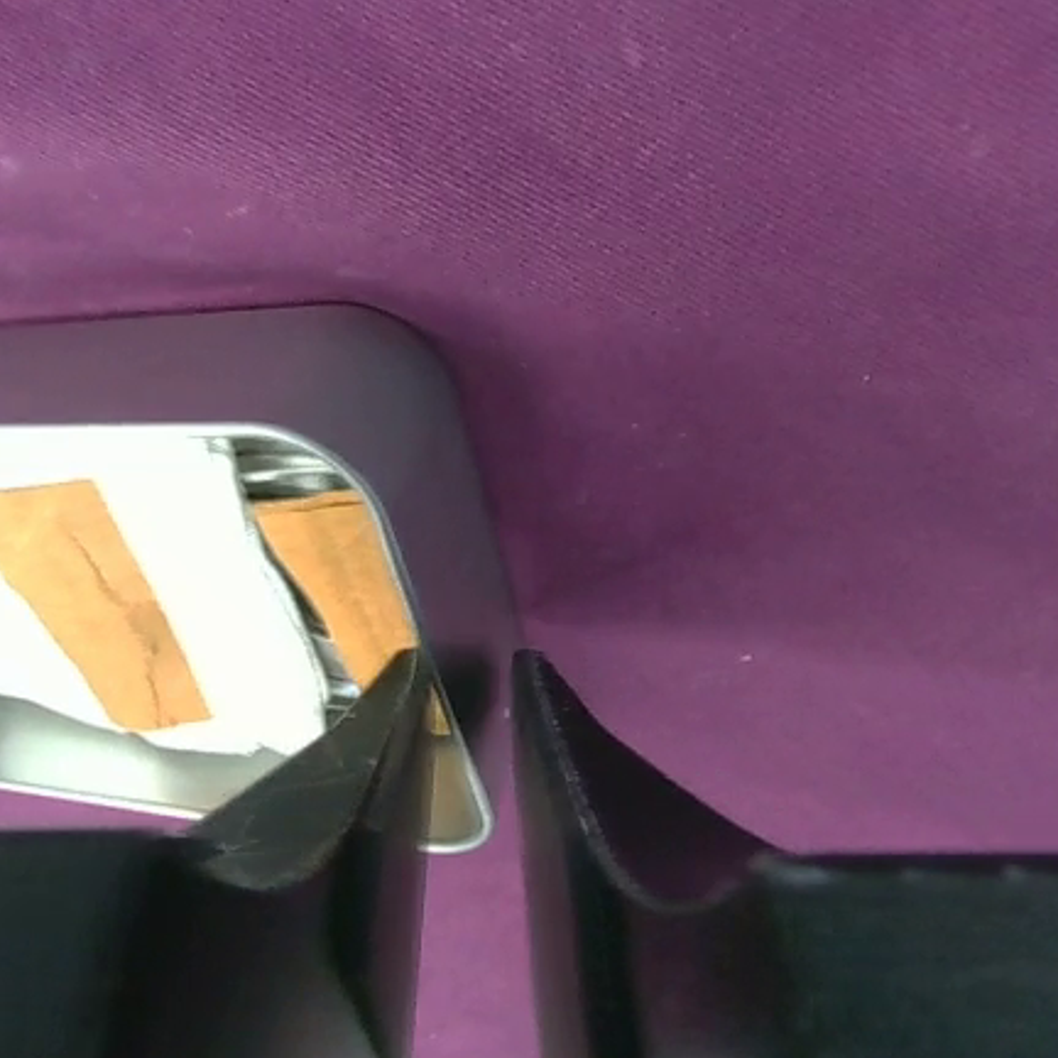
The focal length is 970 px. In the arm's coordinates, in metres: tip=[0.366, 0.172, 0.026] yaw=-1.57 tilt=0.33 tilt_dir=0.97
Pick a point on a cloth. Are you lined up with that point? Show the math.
Cloth: pixel (816, 270)
Where the gripper would land: (471, 672)
Offset right in the picture ~ 0.038 m
Offset up in the picture ~ 0.064 m
Picture right, in the arm's axes = (cos(yaw), sin(yaw)) = (cos(-1.57), sin(-1.57)) = (0.001, -1.000)
Picture up, in the arm's axes = (-sin(yaw), cos(yaw)) = (1.000, 0.001)
Move = offset right * picture right + offset up * picture up = 0.038 * (0.001, -1.000) + 0.064 * (1.000, 0.001) = (0.064, -0.038) m
Target = tip + move = (0.366, 0.172) + (0.064, -0.038) = (0.430, 0.134) m
Distance to move = sqrt(0.064**2 + (-0.038)**2) = 0.074 m
Lined up (within 0.02 m)? 0.074 >= 0.02, so no
